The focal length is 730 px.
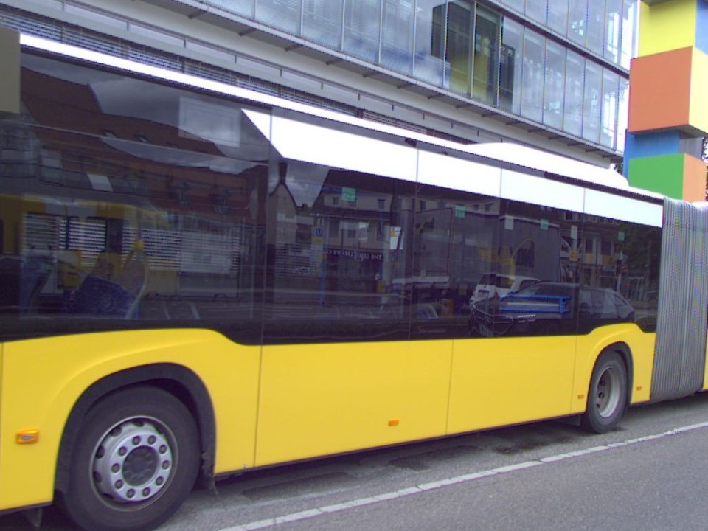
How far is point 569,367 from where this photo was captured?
7.77m

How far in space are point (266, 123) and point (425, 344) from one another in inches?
90.3

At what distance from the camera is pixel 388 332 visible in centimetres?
586

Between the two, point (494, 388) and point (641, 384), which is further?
point (641, 384)

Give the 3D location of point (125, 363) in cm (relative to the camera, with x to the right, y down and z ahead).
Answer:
(-138, 57, 443)

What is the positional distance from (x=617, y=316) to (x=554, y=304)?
4.04ft

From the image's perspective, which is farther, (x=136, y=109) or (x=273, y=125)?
(x=273, y=125)

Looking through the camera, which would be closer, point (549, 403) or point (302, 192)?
point (302, 192)

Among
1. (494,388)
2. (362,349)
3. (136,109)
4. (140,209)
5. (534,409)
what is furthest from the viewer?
(534,409)

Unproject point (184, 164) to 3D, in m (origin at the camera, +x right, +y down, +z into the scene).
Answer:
(-1.06, -0.61, 4.64)

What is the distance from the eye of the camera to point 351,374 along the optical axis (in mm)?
5666

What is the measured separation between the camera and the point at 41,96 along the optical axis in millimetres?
4080

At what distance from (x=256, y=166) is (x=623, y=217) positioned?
5053mm

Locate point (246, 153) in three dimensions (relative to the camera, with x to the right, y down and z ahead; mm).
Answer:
(-713, -718, 4925)

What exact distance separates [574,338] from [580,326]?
0.95 feet

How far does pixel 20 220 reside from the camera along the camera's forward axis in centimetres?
399

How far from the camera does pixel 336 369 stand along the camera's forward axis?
5.58m

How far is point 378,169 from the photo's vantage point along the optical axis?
19.3ft

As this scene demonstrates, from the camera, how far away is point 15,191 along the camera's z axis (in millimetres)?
3967

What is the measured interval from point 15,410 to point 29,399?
3.7 inches

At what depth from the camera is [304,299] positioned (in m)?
8.48

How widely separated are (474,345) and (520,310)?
0.88 meters

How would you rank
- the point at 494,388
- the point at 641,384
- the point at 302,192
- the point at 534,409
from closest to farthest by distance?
1. the point at 302,192
2. the point at 494,388
3. the point at 534,409
4. the point at 641,384
